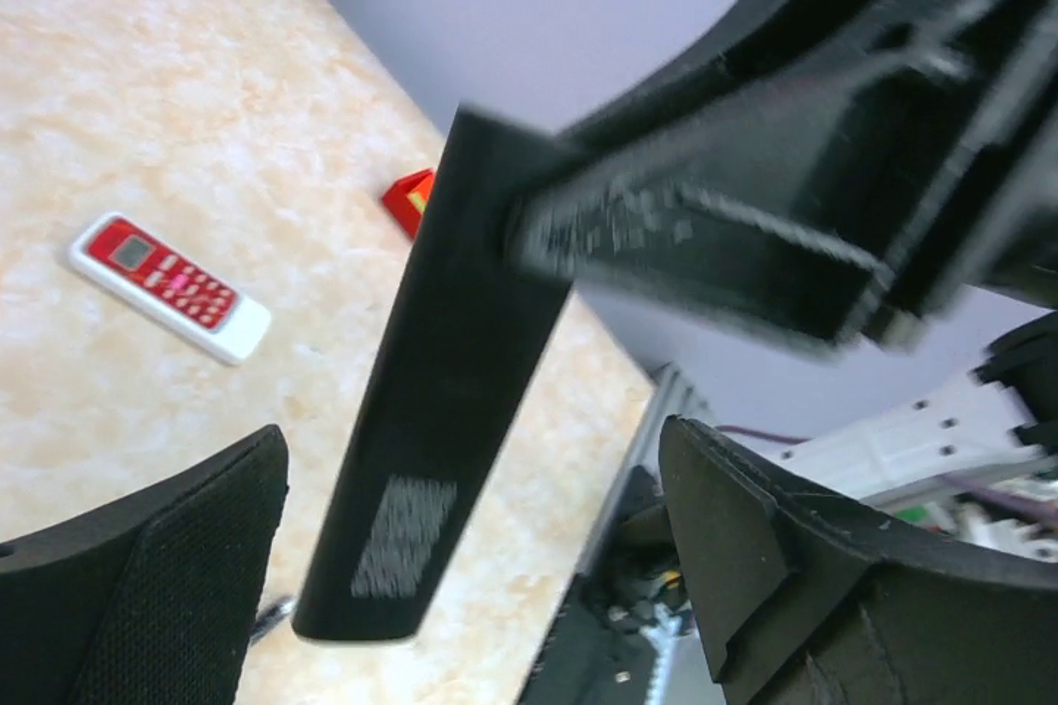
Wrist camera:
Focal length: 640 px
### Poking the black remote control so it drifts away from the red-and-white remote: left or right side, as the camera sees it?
Left

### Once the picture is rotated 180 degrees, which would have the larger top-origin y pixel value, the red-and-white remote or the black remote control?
The red-and-white remote

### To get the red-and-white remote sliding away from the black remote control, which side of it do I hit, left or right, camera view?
Right

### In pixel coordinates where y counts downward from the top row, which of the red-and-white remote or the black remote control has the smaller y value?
The red-and-white remote

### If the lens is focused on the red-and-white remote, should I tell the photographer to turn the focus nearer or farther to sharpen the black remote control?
Nearer

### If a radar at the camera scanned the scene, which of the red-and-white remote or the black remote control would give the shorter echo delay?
The black remote control

